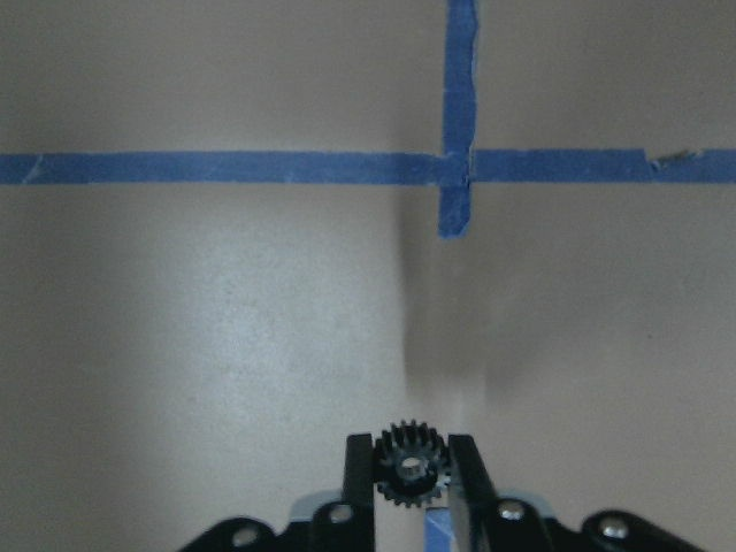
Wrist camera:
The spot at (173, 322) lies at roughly nineteen centimetres from the camera.
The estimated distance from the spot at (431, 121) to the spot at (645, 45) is six centimetres.
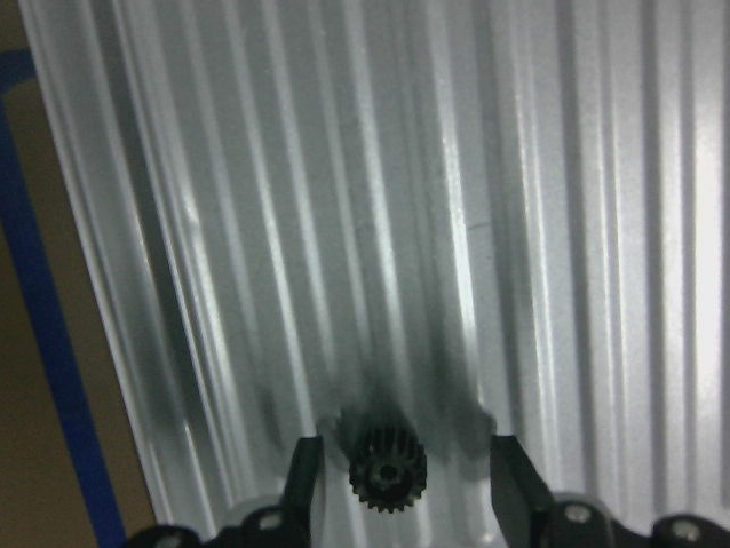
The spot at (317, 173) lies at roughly fourteen centimetres from the camera.
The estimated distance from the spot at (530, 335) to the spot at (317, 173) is seven centimetres.
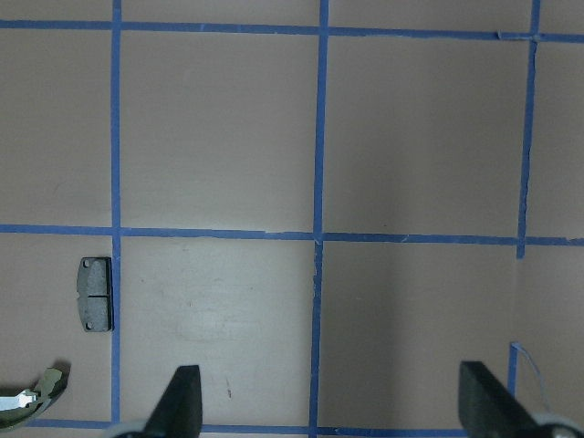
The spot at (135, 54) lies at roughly forty-nine centimetres from the camera.
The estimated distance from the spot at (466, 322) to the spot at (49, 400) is fifty centimetres.
